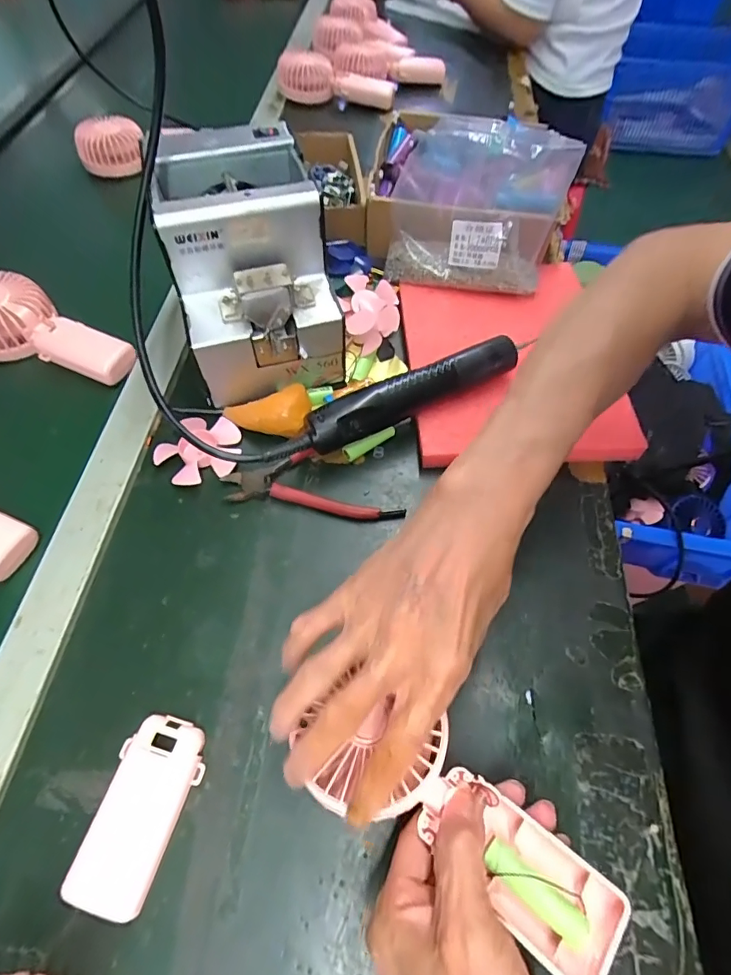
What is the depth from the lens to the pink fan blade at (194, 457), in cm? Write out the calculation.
Edge pixels: (157, 445), (238, 445)
Actual span across the view ~ 7.1 cm
Apparent span = 238 - 157 = 81 px
Focal length ~ 470 px
Distance = focal length * actual span / apparent span = 470 * 7.1 / 81 = 41.2 cm
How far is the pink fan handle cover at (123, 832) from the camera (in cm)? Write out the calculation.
Edge pixels: (184, 719), (91, 916)
Actual span across the view ~ 12.7 cm
Apparent span = sqrt((184 - 91)**2 + (916 - 719)**2) = 218 px
Distance = focal length * actual span / apparent span = 470 * 12.7 / 218 = 27.4 cm
